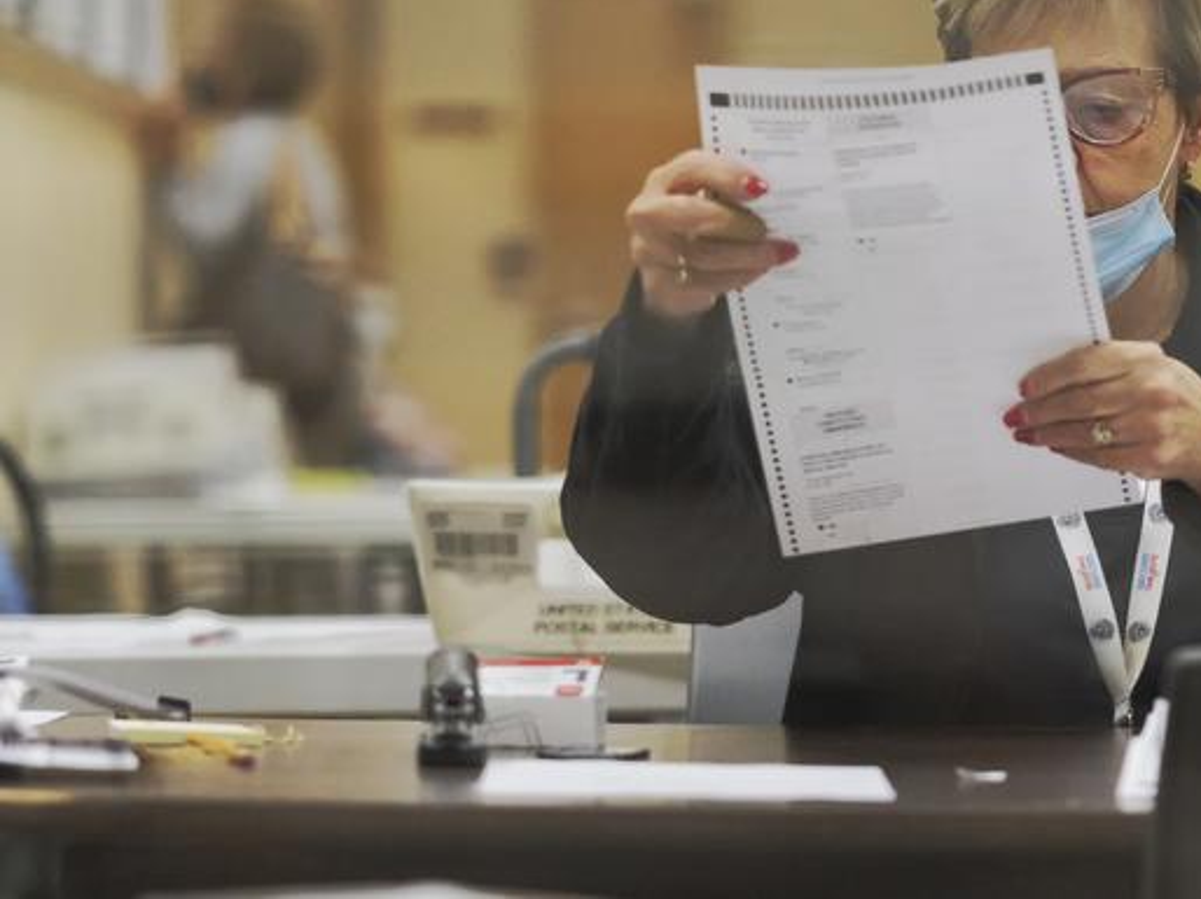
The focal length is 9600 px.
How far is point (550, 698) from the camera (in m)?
5.23
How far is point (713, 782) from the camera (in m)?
5.09
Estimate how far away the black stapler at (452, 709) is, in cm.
518.1
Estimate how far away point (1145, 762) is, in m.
5.12
